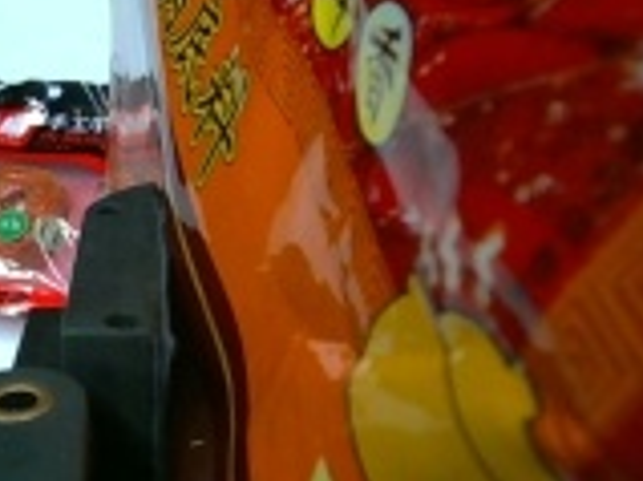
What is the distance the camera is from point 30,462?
6.8 centimetres

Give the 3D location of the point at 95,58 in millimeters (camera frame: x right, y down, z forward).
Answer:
(-134, -108, 502)

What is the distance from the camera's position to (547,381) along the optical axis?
56 millimetres

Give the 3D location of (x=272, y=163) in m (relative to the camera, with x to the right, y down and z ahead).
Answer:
(-0.005, -0.007, 0.079)

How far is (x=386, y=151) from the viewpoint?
67mm

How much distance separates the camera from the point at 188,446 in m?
0.09

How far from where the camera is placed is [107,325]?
0.09m

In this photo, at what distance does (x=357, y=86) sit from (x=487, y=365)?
2.4cm

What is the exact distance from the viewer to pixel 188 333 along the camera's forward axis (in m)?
0.09

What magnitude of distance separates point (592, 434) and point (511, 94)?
2.1 centimetres

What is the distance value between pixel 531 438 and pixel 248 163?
38 millimetres

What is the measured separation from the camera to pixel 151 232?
0.332 feet

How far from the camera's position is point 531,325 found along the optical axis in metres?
0.06

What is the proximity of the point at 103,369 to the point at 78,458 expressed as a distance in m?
0.02

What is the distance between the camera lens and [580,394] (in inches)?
2.14

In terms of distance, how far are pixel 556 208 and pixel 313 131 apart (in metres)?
0.03

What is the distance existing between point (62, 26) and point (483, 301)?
1.692ft

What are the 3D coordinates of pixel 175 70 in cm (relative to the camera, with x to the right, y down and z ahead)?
(-1.6, -1.9, 9.5)
